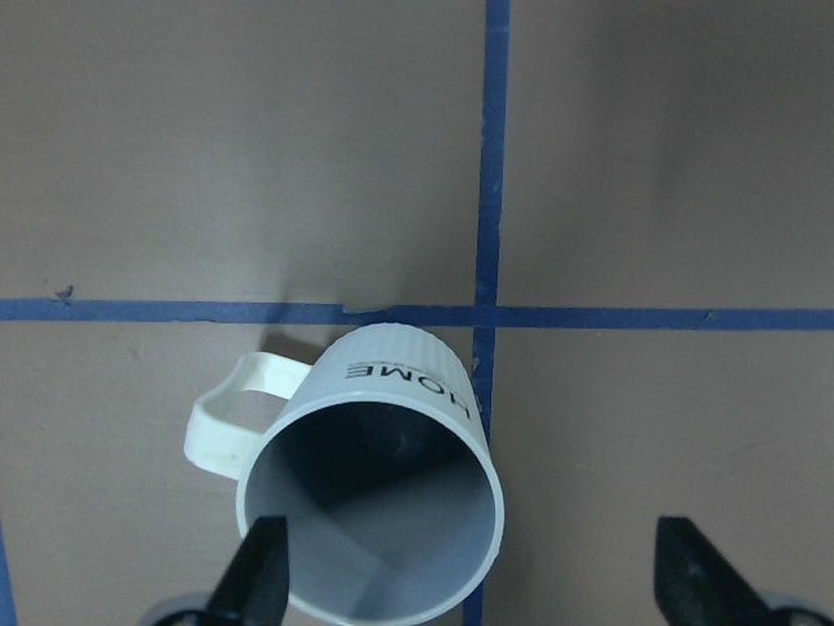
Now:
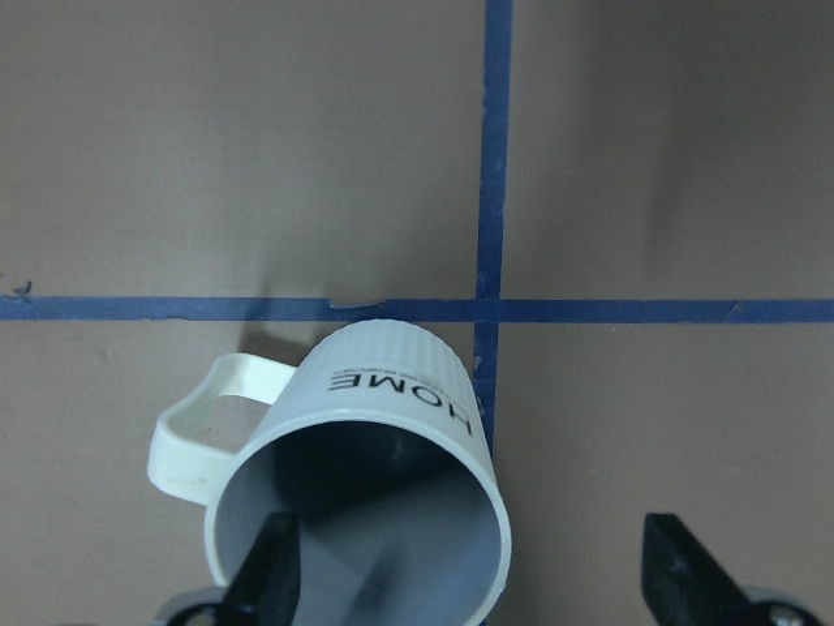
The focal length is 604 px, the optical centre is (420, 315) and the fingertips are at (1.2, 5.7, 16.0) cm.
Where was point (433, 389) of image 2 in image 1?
[436, 380]
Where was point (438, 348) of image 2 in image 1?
[440, 348]
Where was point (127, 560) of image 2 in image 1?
[149, 546]
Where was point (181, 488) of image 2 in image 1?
[215, 463]
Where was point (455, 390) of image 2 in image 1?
[456, 383]
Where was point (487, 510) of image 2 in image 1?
[483, 487]
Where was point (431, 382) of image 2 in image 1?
[435, 375]
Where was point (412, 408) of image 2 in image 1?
[418, 393]
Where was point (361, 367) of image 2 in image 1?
[373, 360]
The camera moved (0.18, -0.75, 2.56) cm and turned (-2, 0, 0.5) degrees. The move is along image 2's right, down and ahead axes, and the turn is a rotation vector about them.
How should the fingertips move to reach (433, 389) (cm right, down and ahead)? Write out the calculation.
Match in image 1: (436, 380)
Lens distortion: small
Corrected for the turn = (436, 380) rotated by (2, 0, -0.5) degrees = (436, 359)
Shift in y = 359 - 389 = -30 px
Pixels from centre = 359 - 315 = 44 px
Depth = (focal length · move down - pixels from centre · move ahead) / shift = (604 · (-0.75) - 44 · 2.56) / (-30) = (-453 - 112.64) / (-30) = -565.64 / (-30) = 18.9 cm
Right of the camera = (x - centre x) · depth / focal length = (433 - 420) · 18.9 / 604 = 0.4 cm
Down from the camera = (y - centre y) · depth / focal length = (389 - 315) · 18.9 / 604 = 2.3 cm
Offset = (right, down, depth) - fingertips = (0.4, 2.3, 18.9) - (1.2, 5.7, 16.0) = (-0.8, -3.4, 2.9) cm
Is that point where the fingertips would close? no
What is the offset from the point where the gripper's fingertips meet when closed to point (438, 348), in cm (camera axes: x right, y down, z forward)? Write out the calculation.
Match in image 1: (440, 348)
Lens distortion: small
Corrected for the turn = (440, 348) rotated by (2, 0, -0.5) degrees = (440, 327)
Shift in y = 327 - 348 = -21 px
Pixels from centre = 327 - 315 = 12 px
Depth = (focal length · move down - pixels from centre · move ahead) / shift = (604 · (-0.75) - 12 · 2.56) / (-21) = (-453 - 30.72) / (-21) = -483.72 / (-21) = 23.0 cm
Right of the camera = (x - centre x) · depth / focal length = (438 - 420) · 23.0 / 604 = 0.7 cm
Down from the camera = (y - centre y) · depth / focal length = (348 - 315) · 23.0 / 604 = 1.3 cm
Offset = (right, down, depth) - fingertips = (0.7, 1.3, 23.0) - (1.2, 5.7, 16.0) = (-0.5, -4.4, 7.0) cm
Is that point where the fingertips would close? no
